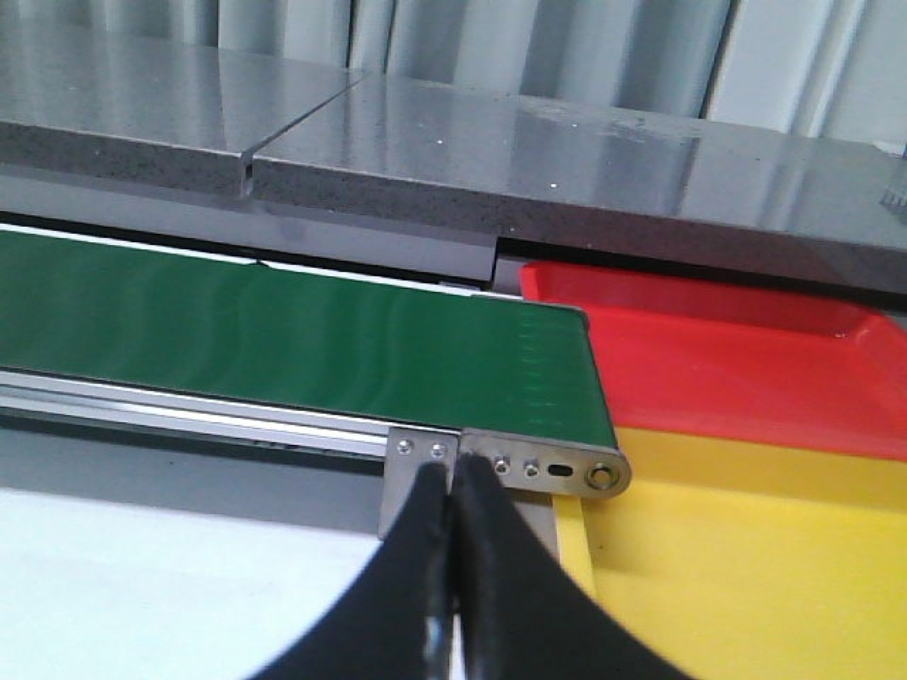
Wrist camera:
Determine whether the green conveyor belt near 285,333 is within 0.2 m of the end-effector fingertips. no
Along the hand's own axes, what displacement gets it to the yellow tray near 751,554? 0.154 m to the right, 0.172 m down, 0.206 m forward
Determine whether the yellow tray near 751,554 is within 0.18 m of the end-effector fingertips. no
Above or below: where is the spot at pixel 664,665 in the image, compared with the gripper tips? below
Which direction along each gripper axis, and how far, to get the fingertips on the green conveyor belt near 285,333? 0.095 m to the left, 0.069 m down, 0.259 m forward
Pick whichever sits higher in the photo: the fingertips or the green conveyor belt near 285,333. the green conveyor belt near 285,333
